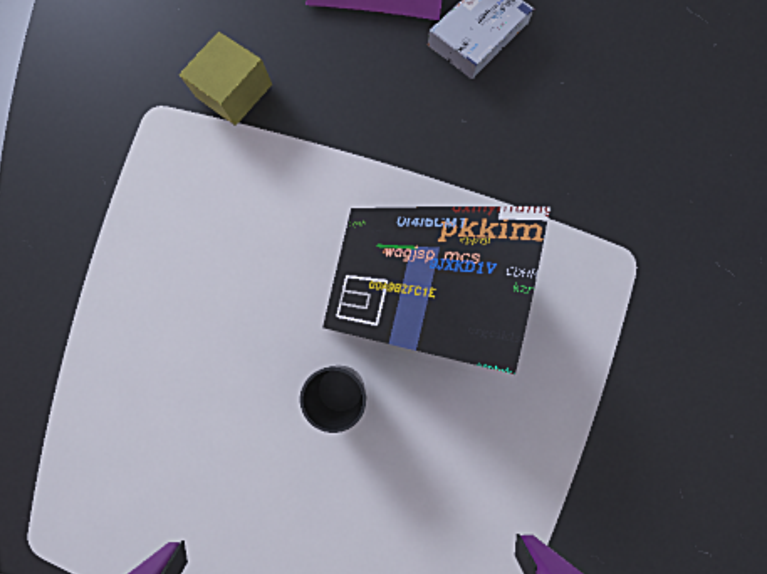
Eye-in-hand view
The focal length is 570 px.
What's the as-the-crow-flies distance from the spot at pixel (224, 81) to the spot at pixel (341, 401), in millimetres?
198
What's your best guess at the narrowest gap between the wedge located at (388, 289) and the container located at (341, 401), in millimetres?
17
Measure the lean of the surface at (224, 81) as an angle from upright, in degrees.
90
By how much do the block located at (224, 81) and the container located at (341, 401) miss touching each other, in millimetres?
159
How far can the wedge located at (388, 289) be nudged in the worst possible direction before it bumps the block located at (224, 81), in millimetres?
91
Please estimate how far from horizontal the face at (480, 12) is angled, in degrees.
0
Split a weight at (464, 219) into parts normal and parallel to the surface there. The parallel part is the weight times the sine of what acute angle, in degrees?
47
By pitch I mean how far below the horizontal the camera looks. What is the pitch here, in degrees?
85
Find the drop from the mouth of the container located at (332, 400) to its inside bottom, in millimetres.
54
